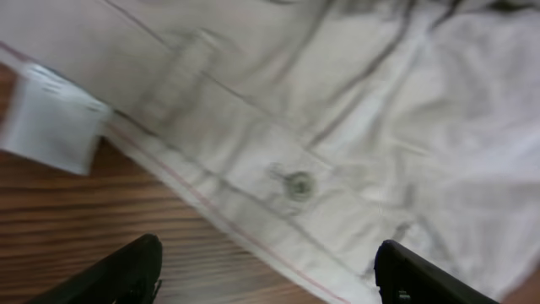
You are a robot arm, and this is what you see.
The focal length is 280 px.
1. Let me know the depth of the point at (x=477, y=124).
~23.9 cm
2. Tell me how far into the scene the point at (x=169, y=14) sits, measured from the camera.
~14.6 cm
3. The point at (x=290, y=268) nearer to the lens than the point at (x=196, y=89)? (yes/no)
no
